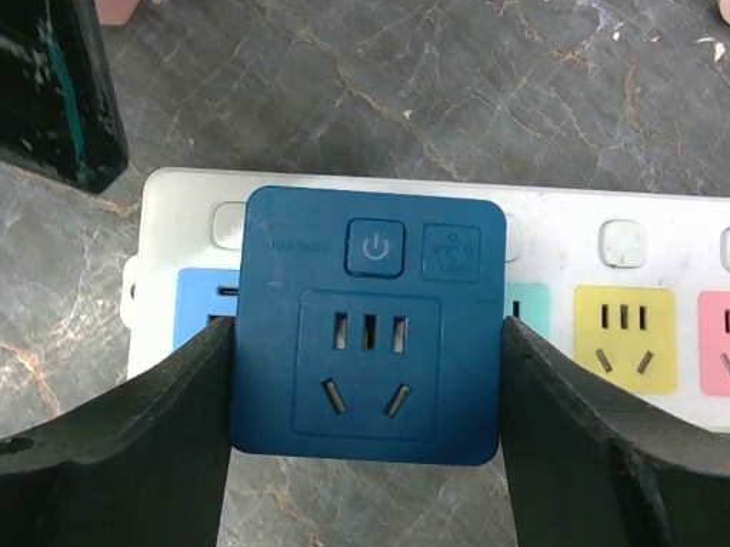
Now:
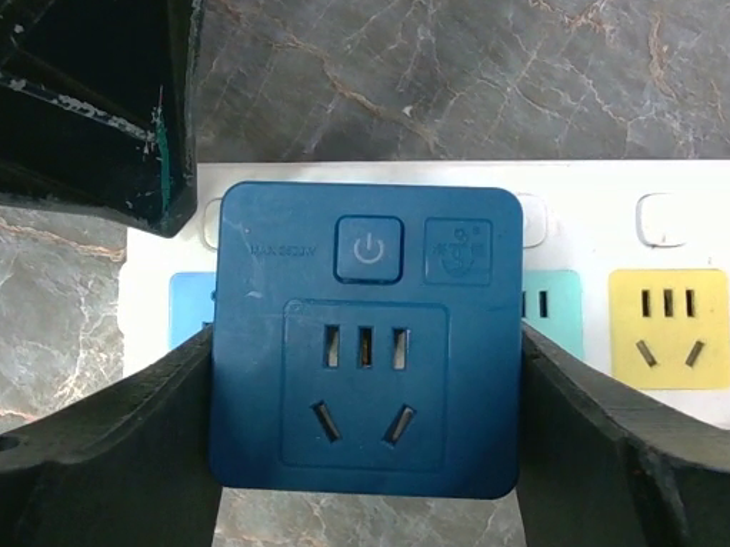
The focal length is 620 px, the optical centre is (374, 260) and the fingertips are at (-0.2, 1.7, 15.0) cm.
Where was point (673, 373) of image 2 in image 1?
[626, 378]
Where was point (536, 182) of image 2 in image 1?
[517, 204]
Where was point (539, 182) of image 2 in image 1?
[519, 204]
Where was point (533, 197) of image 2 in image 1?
[514, 218]
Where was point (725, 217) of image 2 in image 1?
[674, 237]
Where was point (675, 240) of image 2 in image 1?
[632, 262]
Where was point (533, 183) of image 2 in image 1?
[515, 205]
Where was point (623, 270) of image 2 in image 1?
[587, 286]
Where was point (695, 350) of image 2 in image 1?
[645, 359]
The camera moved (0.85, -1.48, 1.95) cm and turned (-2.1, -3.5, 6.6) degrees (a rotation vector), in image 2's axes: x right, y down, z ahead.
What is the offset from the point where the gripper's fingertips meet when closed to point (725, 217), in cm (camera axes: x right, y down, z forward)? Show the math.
Match in image 1: (674, 237)
Lens distortion: small
Corrected for the turn = (674, 237) rotated by (2.1, 3.5, -6.6) degrees = (717, 175)
Disparity in y = 175 - 217 = -42 px
Pixels from centre = 175 - 260 = -85 px
Depth = (focal length × move down - pixels from centre × move ahead) / disparity = (620 × (-1.48) - (-85) × 1.95) / (-42) = (-917.6 - (-165.75)) / (-42) = -751.85 / (-42) = 17.9 cm
Right of the camera = (x - centre x) × depth / focal length = (725 - 374) × 17.9 / 620 = 10.1 cm
Down from the camera = (y - centre y) × depth / focal length = (217 - 260) × 17.9 / 620 = -1.2 cm
From the fingertips = (right, down, depth) - fingertips = (10.1, -1.2, 17.9) - (-0.2, 1.7, 15.0) = (10.3, -2.9, 2.9) cm
If I closed now, would that point be between the fingertips? no
